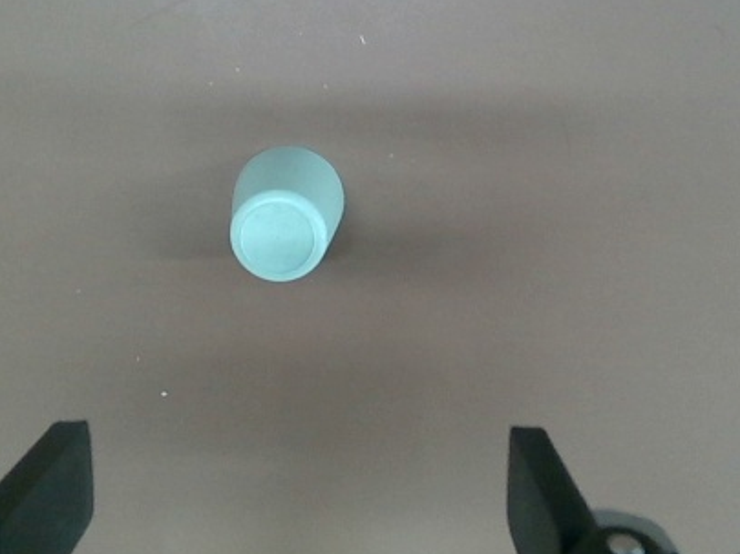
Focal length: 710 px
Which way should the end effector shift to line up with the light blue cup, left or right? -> left
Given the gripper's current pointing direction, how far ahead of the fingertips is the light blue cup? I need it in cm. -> 25.0
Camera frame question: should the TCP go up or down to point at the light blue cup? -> up
